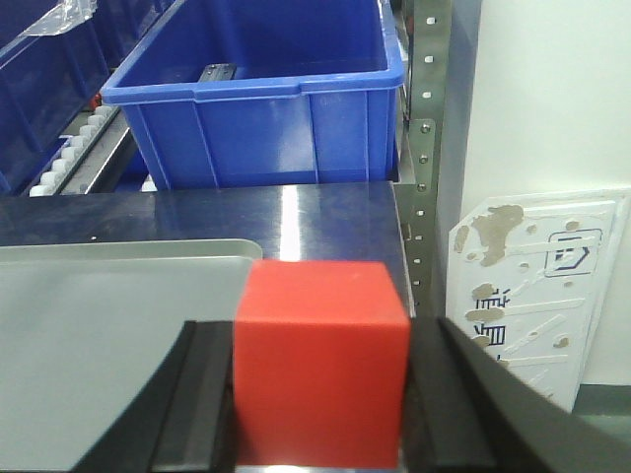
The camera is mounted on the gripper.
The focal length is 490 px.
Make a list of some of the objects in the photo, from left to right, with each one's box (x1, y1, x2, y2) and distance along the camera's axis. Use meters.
- gray tray: [0, 239, 262, 471]; 0.421 m
- blue plastic bin: [0, 22, 108, 193]; 0.789 m
- blue plastic bin: [93, 0, 173, 67]; 1.037 m
- blue plastic bin: [102, 0, 403, 189]; 0.545 m
- white plastic panel: [447, 189, 629, 411]; 0.877 m

